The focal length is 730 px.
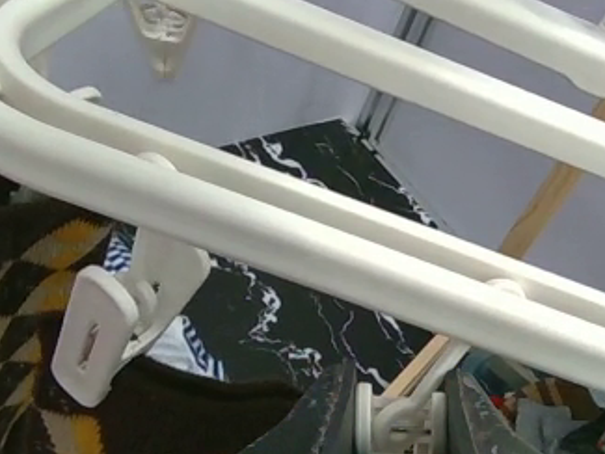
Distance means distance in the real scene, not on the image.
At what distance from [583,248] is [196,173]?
723mm

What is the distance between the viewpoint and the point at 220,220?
0.131m

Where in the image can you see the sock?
(4, 343)

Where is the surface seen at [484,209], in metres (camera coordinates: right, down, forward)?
(0.221, -0.022, 0.865)

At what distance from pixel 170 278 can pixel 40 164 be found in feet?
0.130

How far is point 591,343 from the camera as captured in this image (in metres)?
0.131

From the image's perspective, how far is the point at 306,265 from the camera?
132 millimetres

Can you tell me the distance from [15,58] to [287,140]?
0.756 meters

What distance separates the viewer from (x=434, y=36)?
853mm

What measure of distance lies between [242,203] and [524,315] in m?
0.055

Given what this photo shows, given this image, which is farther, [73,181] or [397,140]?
[397,140]

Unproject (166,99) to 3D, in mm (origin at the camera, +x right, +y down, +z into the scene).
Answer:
(-131, -125, 762)

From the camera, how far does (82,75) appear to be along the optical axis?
0.685 meters

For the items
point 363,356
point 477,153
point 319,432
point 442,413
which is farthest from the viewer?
point 477,153

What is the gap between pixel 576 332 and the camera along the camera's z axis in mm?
131

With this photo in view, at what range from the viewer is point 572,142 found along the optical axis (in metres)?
0.211

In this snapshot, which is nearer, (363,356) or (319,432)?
(319,432)

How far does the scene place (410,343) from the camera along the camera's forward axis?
29.14 inches
